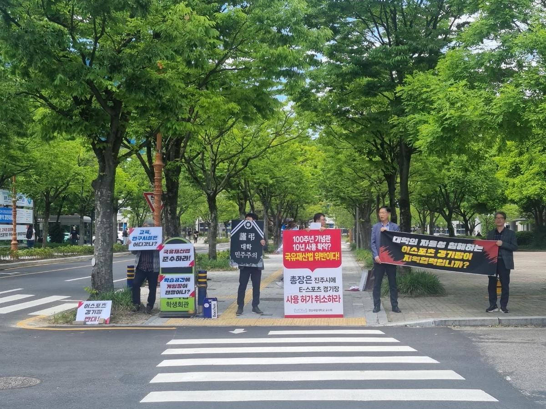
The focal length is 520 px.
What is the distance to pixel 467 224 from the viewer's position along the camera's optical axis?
50.3m

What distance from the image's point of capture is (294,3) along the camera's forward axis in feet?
37.1

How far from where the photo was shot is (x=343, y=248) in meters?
57.0

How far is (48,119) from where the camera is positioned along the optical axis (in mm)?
10984

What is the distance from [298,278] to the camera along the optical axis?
34.0ft

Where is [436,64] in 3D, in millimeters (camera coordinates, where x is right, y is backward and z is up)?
(4259, -13570, 3637)

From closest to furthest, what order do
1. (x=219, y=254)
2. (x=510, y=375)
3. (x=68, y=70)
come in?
1. (x=510, y=375)
2. (x=68, y=70)
3. (x=219, y=254)

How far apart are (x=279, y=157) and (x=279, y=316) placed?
18.4 metres

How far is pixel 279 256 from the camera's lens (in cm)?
3672

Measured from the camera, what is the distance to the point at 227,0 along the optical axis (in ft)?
39.4

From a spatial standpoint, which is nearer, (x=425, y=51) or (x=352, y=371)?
(x=352, y=371)

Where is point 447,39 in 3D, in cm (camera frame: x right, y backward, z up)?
(469, -1400, 444)

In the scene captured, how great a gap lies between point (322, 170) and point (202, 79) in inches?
768

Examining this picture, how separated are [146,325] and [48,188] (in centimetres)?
2554

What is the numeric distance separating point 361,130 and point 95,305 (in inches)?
380

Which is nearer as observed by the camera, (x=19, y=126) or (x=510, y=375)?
(x=510, y=375)

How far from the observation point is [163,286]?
33.6ft

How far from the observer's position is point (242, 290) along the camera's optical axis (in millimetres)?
10562

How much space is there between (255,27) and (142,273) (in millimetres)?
5804

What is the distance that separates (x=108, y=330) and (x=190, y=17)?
236 inches

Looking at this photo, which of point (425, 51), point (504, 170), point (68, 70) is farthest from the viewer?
point (504, 170)

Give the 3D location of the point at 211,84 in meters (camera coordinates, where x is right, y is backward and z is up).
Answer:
(-1.44, -12.29, 2.82)

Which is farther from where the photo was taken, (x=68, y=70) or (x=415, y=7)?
(x=415, y=7)
